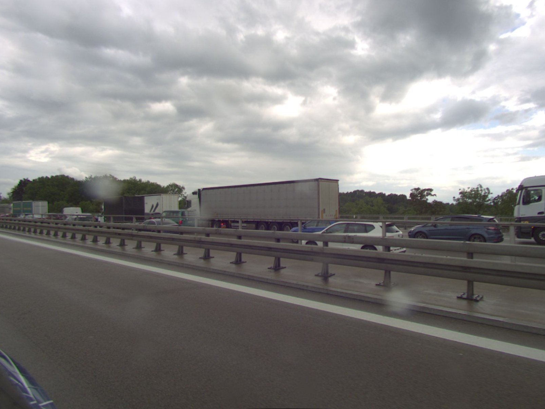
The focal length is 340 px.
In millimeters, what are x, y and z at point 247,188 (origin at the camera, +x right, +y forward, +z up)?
(-2042, 27909, 1284)

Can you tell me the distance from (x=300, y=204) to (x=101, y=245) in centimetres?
1344

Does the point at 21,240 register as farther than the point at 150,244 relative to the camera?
Yes

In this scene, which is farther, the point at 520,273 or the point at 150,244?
the point at 150,244

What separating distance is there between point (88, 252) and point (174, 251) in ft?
11.5

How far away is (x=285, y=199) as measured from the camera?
2477 cm

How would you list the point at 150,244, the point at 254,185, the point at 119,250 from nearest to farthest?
the point at 119,250 → the point at 150,244 → the point at 254,185

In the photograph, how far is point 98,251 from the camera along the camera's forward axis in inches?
490

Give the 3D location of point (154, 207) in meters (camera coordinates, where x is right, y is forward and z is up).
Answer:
(-16.17, 47.66, -0.36)

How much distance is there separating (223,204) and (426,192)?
34.1 m

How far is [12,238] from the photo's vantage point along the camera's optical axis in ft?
66.3

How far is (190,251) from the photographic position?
36.1 ft

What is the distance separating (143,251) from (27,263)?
311 cm

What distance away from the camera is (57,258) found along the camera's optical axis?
36.3 feet

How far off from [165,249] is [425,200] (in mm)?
46152

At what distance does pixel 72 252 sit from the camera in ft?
41.1

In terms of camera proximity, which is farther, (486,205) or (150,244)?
(486,205)

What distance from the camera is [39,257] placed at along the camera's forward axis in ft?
37.4

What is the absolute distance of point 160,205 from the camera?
46.5 meters

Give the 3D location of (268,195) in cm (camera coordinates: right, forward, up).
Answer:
(-29, 2617, 72)

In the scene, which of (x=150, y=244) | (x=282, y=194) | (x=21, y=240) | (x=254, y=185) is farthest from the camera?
(x=254, y=185)

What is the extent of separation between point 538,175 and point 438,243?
1774cm

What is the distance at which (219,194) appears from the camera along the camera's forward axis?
30411mm
